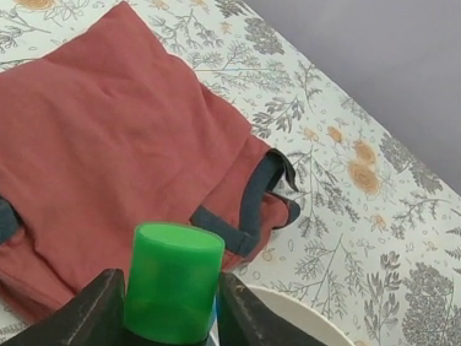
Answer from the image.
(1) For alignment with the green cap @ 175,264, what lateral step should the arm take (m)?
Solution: right 0.002 meters
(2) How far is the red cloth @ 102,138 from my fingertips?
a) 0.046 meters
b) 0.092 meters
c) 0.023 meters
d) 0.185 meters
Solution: d) 0.185 meters
